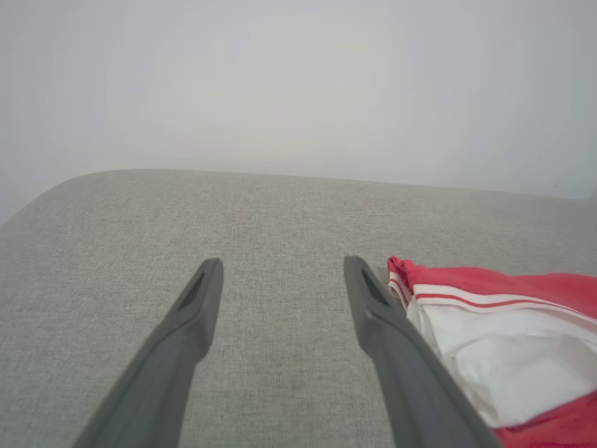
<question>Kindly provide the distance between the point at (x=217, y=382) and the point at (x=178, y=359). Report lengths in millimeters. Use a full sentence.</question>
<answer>The vector from the point at (x=217, y=382) to the point at (x=178, y=359) has a length of 122 mm.</answer>
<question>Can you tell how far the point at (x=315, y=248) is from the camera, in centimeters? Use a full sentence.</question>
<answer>The point at (x=315, y=248) lies at roughly 26.4 cm from the camera.</answer>
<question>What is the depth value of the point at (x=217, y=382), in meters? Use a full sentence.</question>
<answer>In this image, the depth of the point at (x=217, y=382) is roughly 0.173 m.</answer>
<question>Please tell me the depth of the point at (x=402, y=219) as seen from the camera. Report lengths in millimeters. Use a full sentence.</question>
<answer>Along the camera's viewing axis, the point at (x=402, y=219) is 301 mm out.</answer>
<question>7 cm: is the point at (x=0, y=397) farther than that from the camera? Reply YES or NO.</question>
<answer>YES</answer>
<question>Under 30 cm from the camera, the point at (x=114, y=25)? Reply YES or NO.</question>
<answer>NO</answer>
